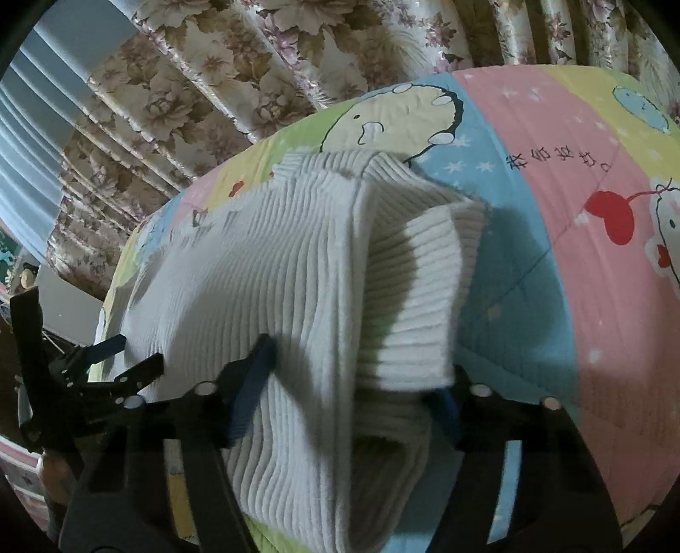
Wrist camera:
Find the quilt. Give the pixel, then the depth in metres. x=553, y=213, 0.107 m
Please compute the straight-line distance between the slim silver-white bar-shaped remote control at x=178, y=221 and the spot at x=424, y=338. I don't see any slim silver-white bar-shaped remote control in this image.
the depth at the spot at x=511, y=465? ~0.069 m
